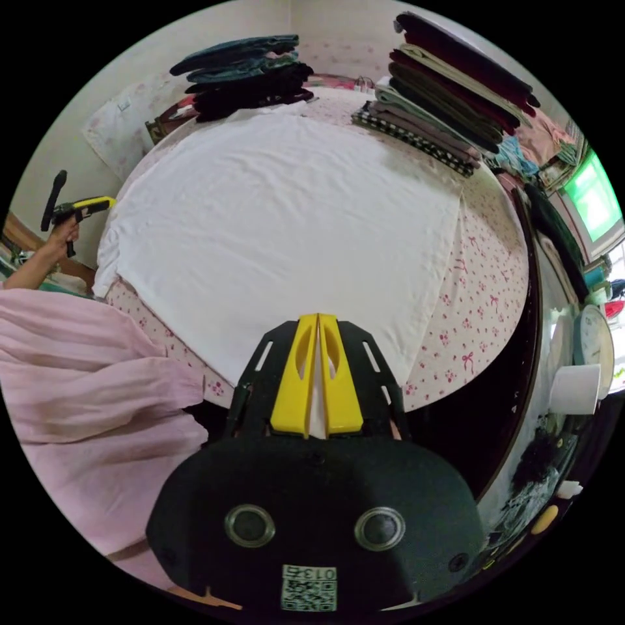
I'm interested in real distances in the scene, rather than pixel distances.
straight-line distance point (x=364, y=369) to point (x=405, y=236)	208 mm.
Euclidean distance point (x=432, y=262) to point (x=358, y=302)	122 mm.
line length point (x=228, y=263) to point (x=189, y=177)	245 mm.
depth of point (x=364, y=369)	78 mm.
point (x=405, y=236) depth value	208 mm.
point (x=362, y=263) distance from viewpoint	197 mm.
